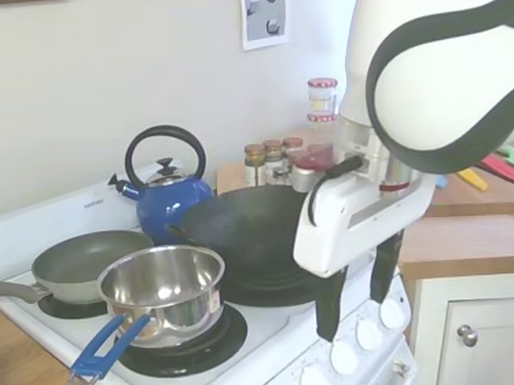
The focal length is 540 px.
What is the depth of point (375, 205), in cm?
50.3
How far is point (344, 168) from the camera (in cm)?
46.3
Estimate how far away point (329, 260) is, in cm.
47.0
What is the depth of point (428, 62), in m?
0.325
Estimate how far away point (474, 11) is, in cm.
31.3
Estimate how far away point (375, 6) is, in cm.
42.8
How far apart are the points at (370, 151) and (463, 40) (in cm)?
16.3
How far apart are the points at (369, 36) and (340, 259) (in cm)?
19.1
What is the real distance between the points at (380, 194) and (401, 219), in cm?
6.2
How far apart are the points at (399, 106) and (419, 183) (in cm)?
23.6
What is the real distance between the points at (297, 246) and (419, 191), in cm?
16.2
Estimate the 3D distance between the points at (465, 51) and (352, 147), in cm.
17.1
